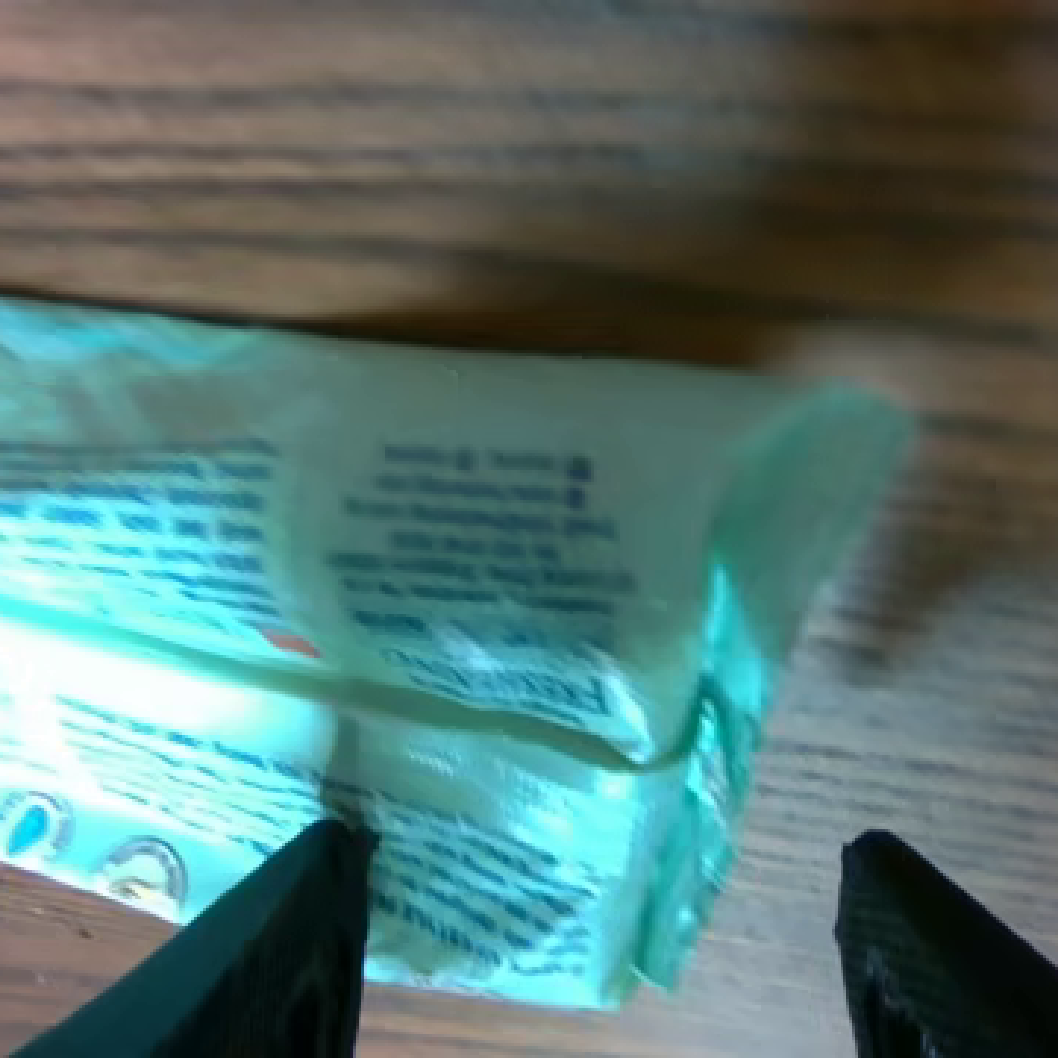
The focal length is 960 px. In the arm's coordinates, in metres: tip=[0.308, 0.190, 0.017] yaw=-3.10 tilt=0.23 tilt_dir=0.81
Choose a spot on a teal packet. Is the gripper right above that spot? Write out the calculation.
Teal packet: at (213, 586)
Going straight down, the gripper lands at: (609, 874)
Error right in the image: about -0.035 m
Error up in the image: about 0.031 m
Image right, in the arm's axes = (cos(yaw), sin(yaw)) = (cos(-3.10), sin(-3.10)) = (-0.999, -0.042)
Image up, in the arm's axes = (-sin(yaw), cos(yaw)) = (0.042, -0.999)
Move = error right * image right + error up * image up = -0.035 * (-0.999, -0.042) + 0.031 * (0.042, -0.999) = (0.036, -0.029) m
Goal = tip + move = (0.308, 0.190) + (0.036, -0.029) = (0.344, 0.161) m
Length of the move = sqrt(0.036^2 + (-0.029)^2) = 0.046 m
Lined up (within 0.02 m)? 0.046 >= 0.02, so no
